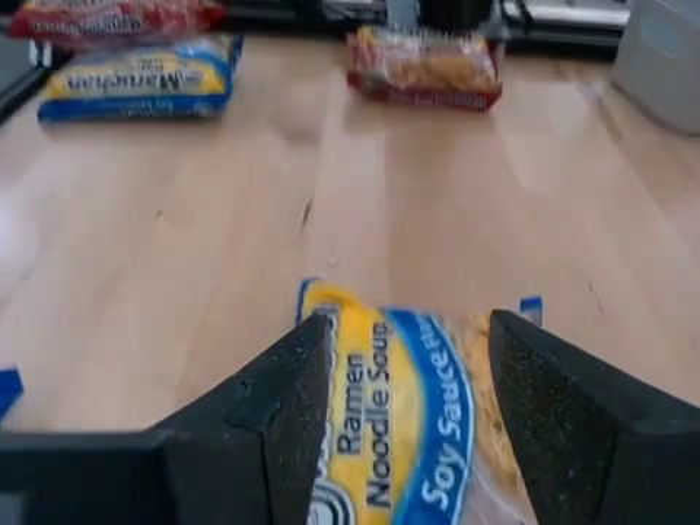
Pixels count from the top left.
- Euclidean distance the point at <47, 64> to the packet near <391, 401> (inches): 16.8
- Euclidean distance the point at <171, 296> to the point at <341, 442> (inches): 5.1
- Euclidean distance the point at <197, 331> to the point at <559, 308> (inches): 7.3
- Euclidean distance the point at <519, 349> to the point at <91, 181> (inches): 11.9
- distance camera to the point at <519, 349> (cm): 8.8
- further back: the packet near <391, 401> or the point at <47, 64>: point at <47, 64>
